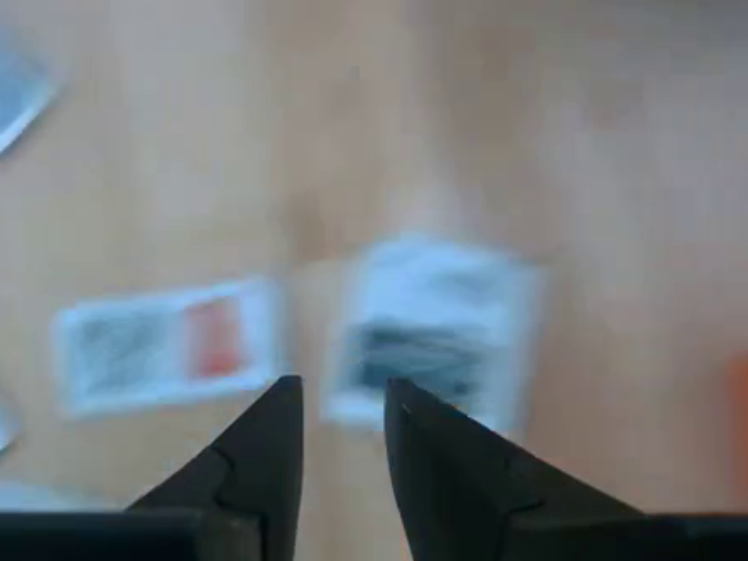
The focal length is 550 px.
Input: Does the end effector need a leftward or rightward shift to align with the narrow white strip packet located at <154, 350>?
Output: Confirmed: left.
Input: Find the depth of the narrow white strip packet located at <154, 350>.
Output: It's 156 mm away.
